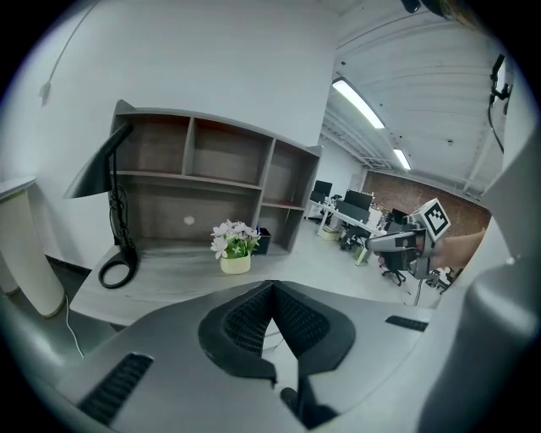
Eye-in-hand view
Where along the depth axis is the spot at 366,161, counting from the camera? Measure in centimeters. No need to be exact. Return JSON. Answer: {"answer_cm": 377}
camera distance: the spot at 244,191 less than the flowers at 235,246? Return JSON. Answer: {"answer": false}
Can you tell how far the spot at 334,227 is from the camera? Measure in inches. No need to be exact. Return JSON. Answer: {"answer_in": 114}
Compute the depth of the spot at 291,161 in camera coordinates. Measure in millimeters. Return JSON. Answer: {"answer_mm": 664}
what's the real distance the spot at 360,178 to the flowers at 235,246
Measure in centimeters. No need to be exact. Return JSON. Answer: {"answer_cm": 565}
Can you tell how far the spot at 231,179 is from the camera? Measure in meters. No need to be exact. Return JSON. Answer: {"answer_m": 0.59}
